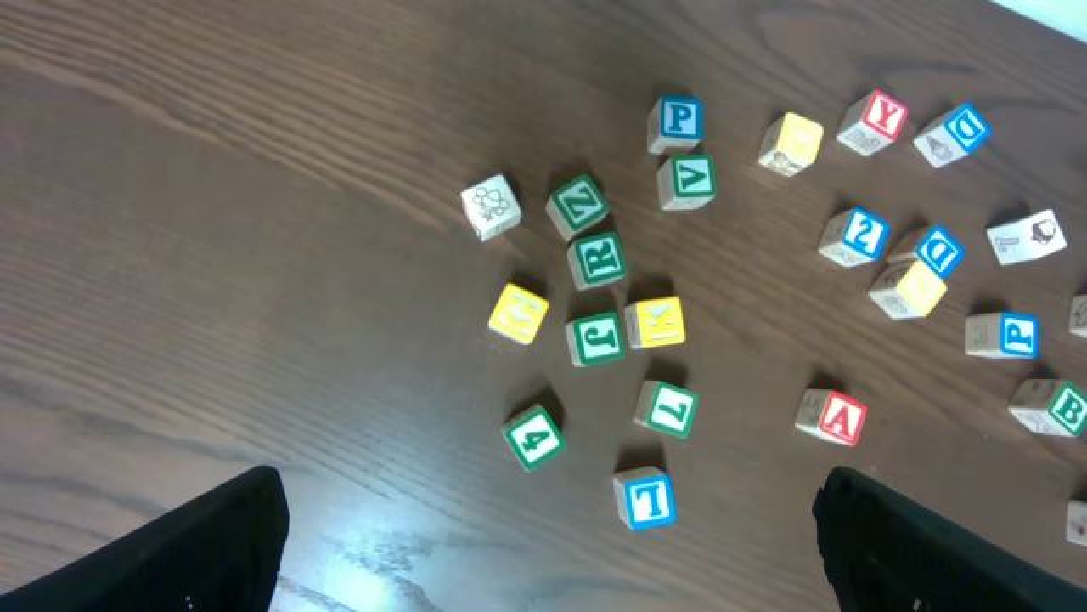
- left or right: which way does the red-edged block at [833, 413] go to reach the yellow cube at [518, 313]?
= left
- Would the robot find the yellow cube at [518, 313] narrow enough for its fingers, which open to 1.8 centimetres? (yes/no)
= no
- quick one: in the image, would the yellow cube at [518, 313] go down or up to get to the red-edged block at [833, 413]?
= down
